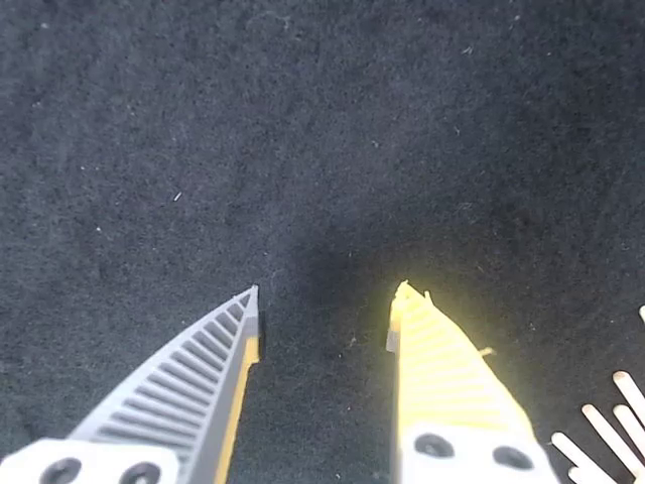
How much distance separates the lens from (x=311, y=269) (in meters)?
0.145

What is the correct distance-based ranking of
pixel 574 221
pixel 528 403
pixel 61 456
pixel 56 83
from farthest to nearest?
pixel 528 403, pixel 574 221, pixel 56 83, pixel 61 456

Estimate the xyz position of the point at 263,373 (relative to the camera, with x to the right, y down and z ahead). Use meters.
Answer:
(-0.017, 0.048, 0.160)

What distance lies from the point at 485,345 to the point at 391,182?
2.73 inches

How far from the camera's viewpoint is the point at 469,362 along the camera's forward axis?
0.316 ft

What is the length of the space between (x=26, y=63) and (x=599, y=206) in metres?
0.169

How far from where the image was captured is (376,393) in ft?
0.538

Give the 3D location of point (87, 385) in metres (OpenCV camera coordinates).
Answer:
(-0.078, 0.052, 0.159)

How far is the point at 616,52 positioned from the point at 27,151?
6.50 inches

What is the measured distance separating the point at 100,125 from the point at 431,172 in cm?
9.5

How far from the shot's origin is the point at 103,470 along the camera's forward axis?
0.217 ft

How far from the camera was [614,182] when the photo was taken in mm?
139

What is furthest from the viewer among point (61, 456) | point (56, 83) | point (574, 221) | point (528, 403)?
point (528, 403)

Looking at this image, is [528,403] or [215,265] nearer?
[215,265]

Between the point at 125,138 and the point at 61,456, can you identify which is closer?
the point at 61,456

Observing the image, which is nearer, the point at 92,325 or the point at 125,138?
the point at 125,138

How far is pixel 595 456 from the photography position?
180mm

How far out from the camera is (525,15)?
0.121m

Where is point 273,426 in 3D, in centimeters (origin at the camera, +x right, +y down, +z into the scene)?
(-1.4, 7.0, 16.8)

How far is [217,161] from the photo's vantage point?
0.132 m

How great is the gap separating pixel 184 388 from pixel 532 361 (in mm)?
127

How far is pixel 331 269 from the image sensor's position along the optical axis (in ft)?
0.478

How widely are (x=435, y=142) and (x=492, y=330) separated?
6.9cm
